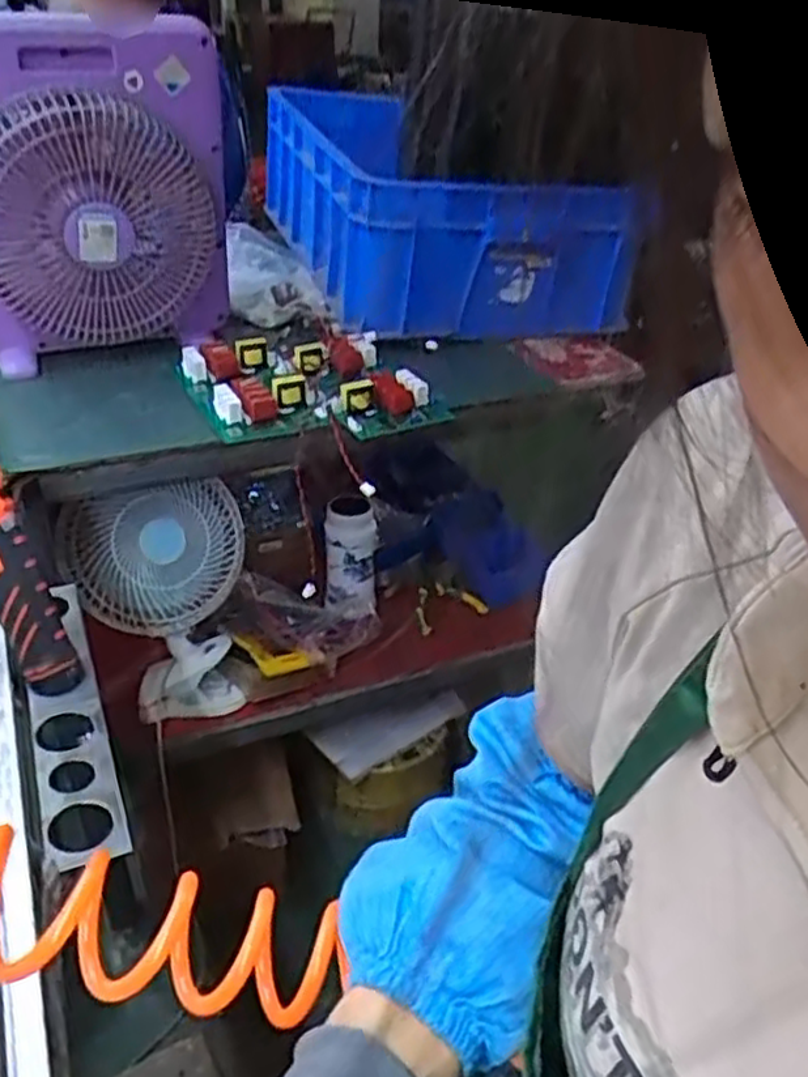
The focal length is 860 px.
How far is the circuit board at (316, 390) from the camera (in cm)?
99.1
